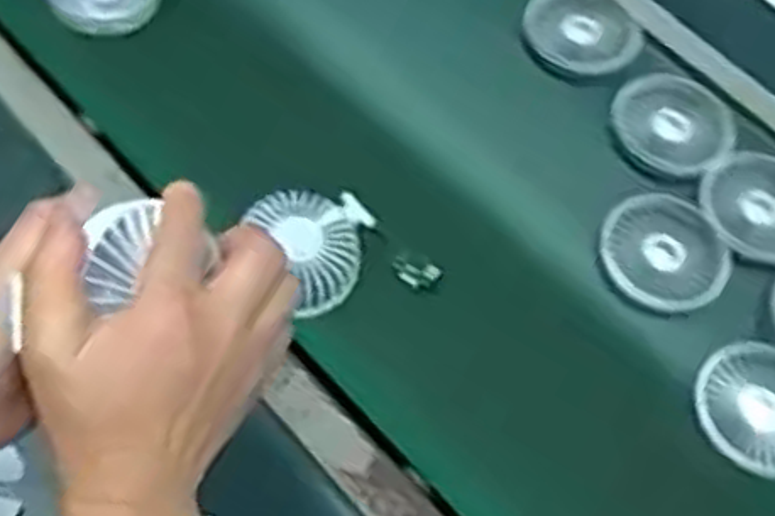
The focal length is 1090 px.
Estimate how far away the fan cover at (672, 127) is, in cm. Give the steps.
Edge pixels: (609, 127), (736, 127)
Real size: about 9.7 cm
Apparent size = 736 - 609 = 127 px
Distance from the camera = focal length * real size / apparent size = 1090 * 9.7 / 127 = 83.3 cm
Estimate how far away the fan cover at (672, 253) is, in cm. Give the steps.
Edge pixels: (597, 254), (731, 254)
Real size: about 9.6 cm
Apparent size = 731 - 597 = 134 px
Distance from the camera = focal length * real size / apparent size = 1090 * 9.6 / 134 = 78.1 cm
